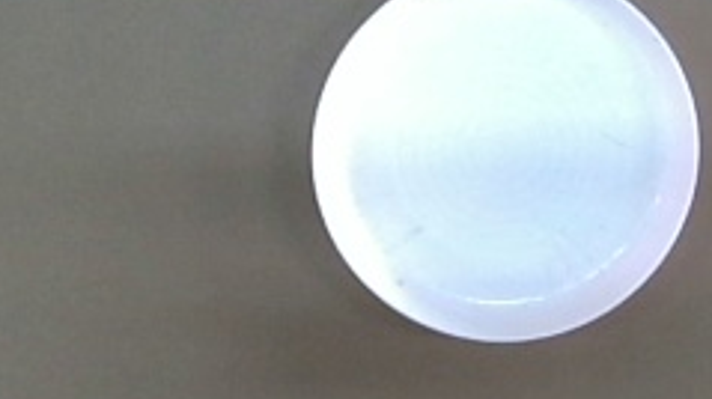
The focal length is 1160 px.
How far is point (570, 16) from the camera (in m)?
0.552
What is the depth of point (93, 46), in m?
0.559
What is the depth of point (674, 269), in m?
0.580
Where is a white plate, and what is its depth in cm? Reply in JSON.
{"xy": [504, 117], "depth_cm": 56.3}
